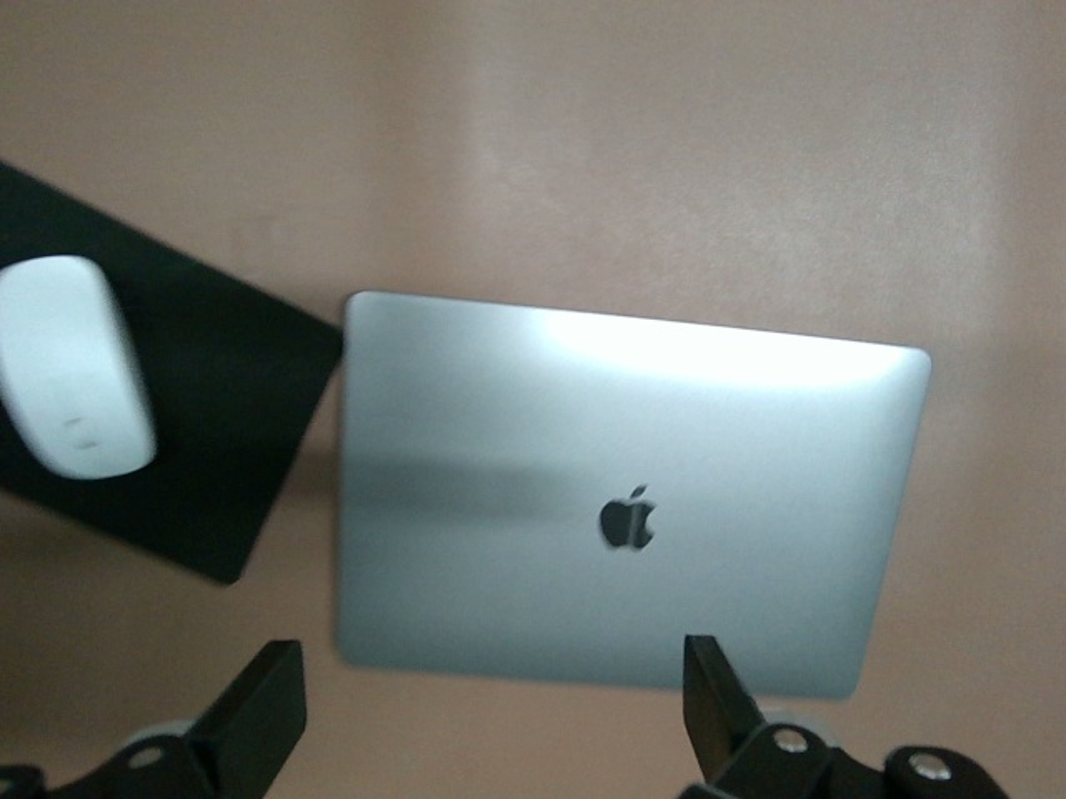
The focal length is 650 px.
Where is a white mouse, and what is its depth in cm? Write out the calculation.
Location: (70, 388)
Opposite edges: (32, 260), (98, 478)
Apparent size = √((98 − 32)² + (478 − 260)²) = 228 px
True size ≈ 11.0 cm
Depth = focal length × true size ÷ apparent size = 650 × 11.0 ÷ 228 = 31.4 cm
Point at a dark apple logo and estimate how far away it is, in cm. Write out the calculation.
Location: (627, 516)
Opposite edges: (618, 499), (640, 548)
Apparent size = √((640 − 618)² + (548 − 499)²) = 54 px
True size ≈ 3.1 cm
Depth = focal length × true size ÷ apparent size = 650 × 3.1 ÷ 54 = 37.3 cm
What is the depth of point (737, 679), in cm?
12.6
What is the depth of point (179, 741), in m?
0.109
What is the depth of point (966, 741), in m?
0.399
